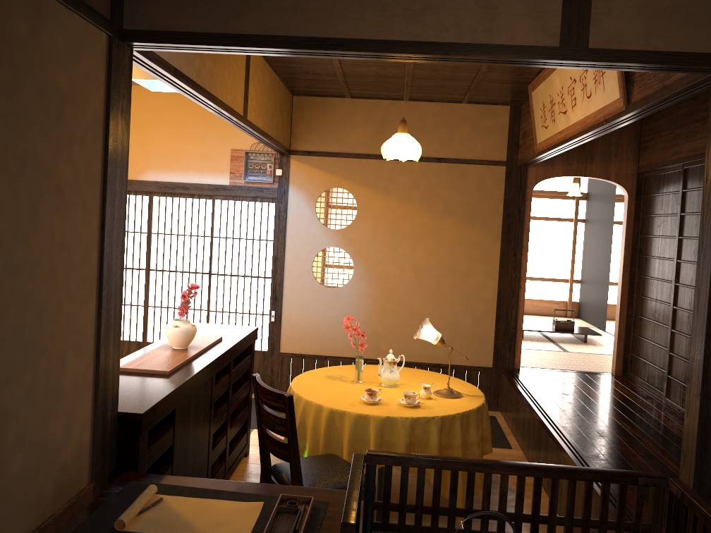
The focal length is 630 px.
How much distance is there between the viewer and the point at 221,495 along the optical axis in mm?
2309

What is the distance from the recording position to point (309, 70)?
5179 mm

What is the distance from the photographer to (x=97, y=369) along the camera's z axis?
2.39 m

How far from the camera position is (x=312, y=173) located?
6.25 meters

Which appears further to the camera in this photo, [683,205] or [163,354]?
[683,205]

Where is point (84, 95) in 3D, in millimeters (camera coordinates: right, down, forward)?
(-939, -593, 2150)

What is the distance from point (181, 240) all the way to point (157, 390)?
18.9ft

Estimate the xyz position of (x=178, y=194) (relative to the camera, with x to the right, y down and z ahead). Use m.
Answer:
(-1.81, -0.73, 6.40)

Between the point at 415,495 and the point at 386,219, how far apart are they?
2.83m

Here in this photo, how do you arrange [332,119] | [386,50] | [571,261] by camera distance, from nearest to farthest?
1. [386,50]
2. [332,119]
3. [571,261]

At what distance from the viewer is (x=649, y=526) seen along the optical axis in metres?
2.34

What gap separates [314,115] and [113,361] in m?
4.19

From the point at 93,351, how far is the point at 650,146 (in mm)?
5256

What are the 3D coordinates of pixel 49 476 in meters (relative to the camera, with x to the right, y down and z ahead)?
(-1.02, 0.70, 2.11)

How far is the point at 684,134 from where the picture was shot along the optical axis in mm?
5103

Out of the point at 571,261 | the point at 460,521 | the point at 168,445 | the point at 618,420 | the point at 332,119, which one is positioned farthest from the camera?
the point at 571,261

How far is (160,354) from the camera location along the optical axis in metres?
3.57

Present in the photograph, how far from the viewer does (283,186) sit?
20.6 feet

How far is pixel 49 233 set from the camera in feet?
6.55

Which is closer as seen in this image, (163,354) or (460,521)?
(163,354)

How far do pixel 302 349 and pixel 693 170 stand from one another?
3.87m

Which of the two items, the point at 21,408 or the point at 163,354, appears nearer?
the point at 21,408

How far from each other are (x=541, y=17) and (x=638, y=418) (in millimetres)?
3575
